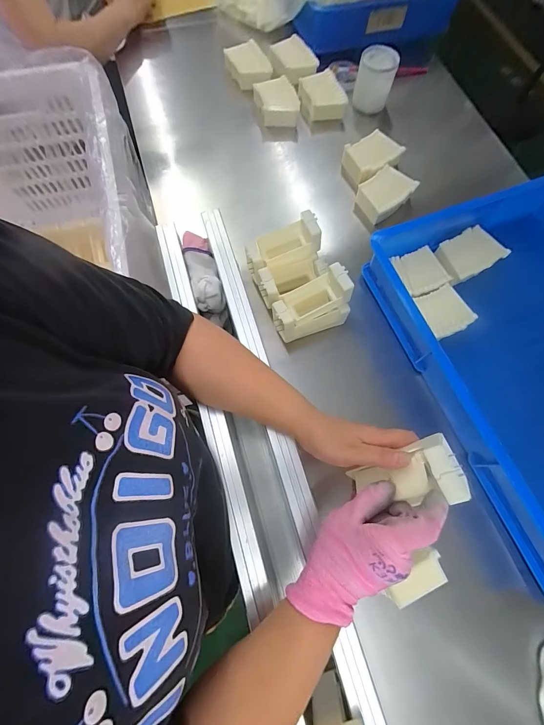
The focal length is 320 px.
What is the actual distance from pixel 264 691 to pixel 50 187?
1025mm

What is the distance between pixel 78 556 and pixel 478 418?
1.774ft

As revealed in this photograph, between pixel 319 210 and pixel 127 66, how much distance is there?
0.680 m

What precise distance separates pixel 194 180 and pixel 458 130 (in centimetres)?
108.7

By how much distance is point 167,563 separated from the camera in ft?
0.717

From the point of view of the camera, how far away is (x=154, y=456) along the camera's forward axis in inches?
9.24

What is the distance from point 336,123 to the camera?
2.594 ft

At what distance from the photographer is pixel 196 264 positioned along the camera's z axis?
0.471 meters

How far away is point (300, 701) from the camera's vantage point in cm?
25.6

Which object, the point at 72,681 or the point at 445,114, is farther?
the point at 445,114

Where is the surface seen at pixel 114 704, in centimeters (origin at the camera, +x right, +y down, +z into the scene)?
(-8.2, 17.8, 16.6)

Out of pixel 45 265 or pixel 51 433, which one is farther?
pixel 45 265

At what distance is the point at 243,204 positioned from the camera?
1184 mm

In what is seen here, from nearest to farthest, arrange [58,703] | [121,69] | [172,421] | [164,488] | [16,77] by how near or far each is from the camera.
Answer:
1. [58,703]
2. [164,488]
3. [172,421]
4. [16,77]
5. [121,69]

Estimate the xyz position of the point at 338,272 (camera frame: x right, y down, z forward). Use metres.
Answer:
(0.101, -0.137, 0.487)

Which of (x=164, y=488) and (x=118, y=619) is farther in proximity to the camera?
(x=164, y=488)

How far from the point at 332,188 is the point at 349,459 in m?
0.893

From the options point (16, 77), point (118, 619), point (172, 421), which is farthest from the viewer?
point (16, 77)

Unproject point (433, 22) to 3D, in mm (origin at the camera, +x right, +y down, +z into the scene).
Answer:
(415, -875, 819)

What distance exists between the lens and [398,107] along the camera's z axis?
3.605 ft

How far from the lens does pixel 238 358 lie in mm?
355

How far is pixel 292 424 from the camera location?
33.4 cm

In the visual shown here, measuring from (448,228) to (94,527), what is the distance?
26.30 inches
